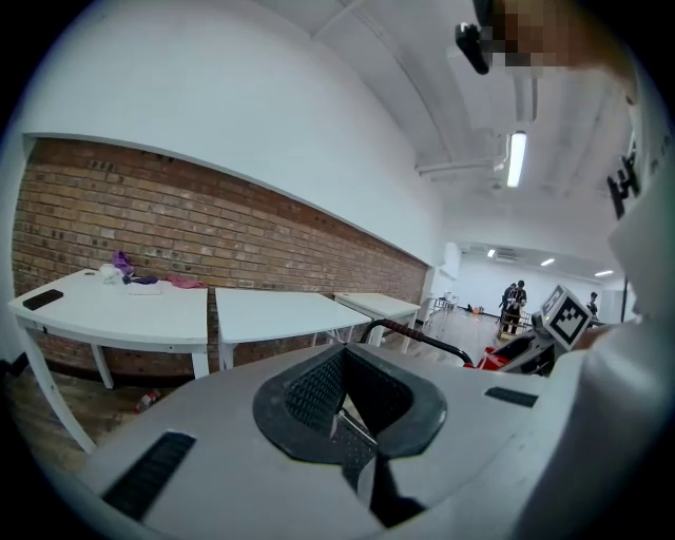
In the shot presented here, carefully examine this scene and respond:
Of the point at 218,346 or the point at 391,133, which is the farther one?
the point at 391,133

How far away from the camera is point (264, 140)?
743 millimetres

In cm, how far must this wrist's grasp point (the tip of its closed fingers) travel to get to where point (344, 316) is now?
81.8

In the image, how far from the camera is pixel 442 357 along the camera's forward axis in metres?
1.930

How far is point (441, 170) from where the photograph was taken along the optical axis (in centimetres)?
196.8

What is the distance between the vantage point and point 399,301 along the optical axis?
5.730 feet

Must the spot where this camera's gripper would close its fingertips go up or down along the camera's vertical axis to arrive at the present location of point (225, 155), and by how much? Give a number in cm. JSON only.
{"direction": "up", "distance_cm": 65.5}

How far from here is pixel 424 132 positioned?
169.1cm

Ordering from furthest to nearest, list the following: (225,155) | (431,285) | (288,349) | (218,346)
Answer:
(431,285), (288,349), (218,346), (225,155)

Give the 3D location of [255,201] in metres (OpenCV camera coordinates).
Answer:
(-0.548, -0.434, 0.920)

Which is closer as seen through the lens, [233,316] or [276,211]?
[233,316]

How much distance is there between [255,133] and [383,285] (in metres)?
2.070

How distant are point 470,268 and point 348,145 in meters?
6.265

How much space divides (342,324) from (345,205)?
0.944m

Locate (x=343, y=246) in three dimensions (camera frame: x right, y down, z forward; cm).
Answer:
(2.9, -21.6, 151.3)

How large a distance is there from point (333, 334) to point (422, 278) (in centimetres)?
288.7

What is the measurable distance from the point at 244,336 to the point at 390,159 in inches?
83.31

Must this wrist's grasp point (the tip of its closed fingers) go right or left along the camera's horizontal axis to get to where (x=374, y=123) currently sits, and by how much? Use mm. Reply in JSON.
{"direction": "right", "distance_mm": 363}

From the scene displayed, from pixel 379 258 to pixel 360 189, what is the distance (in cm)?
91.2

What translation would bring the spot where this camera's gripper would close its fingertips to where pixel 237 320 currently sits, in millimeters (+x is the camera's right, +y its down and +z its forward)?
(-412, 149, 440)

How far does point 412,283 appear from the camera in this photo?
2.917 metres

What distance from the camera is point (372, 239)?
71.34 inches

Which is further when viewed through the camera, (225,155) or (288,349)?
(288,349)

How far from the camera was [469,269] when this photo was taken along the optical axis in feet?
16.517

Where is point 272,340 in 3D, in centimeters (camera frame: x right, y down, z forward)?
(-53.8, 56.9, 115.0)

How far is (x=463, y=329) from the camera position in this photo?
339.4 centimetres

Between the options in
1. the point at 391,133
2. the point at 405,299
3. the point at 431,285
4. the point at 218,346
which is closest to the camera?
the point at 218,346
